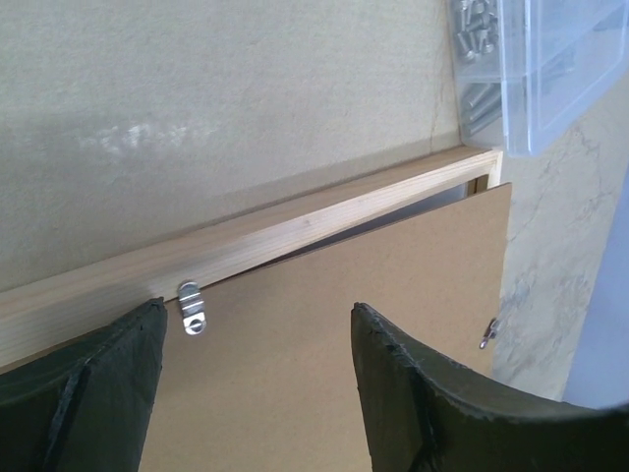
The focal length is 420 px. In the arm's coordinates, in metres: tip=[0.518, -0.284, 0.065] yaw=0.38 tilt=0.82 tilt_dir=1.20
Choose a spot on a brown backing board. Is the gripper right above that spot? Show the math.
Brown backing board: at (256, 410)
Where the gripper would land: (226, 288)
Error right in the picture ≈ 0.014 m
Error up in the picture ≈ -0.064 m
Picture right, in the arm's axes = (cos(yaw), sin(yaw)) = (cos(0.38), sin(0.38)) = (0.929, 0.371)
Picture up, in the arm's axes = (-sin(yaw), cos(yaw)) = (-0.371, 0.929)
Move = error right × picture right + error up × picture up = 0.014 × (0.929, 0.371) + (-0.064) × (-0.371, 0.929) = (0.037, -0.054) m
New position = tip + move = (0.518, -0.284) + (0.037, -0.054) = (0.555, -0.338) m
Distance to move = √(0.037² + (-0.054)²) = 0.065 m
Lined up (within 0.02 m)? 0.065 ≥ 0.02, so no
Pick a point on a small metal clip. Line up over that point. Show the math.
Small metal clip: at (190, 297)
Where the gripper would land: (226, 288)
Error right in the picture ≈ -0.016 m
Error up in the picture ≈ 0.001 m
Picture right, in the arm's axes = (cos(yaw), sin(yaw)) = (cos(0.38), sin(0.38)) = (0.929, 0.371)
Picture up, in the arm's axes = (-sin(yaw), cos(yaw)) = (-0.371, 0.929)
Move = error right × picture right + error up × picture up = -0.016 × (0.929, 0.371) + 0.001 × (-0.371, 0.929) = (-0.015, -0.005) m
New position = tip + move = (0.518, -0.284) + (-0.015, -0.005) = (0.503, -0.289) m
Distance to move = √((-0.015)² + (-0.005)²) = 0.016 m
Lined up already (within 0.02 m)? 0.016 < 0.02, so yes
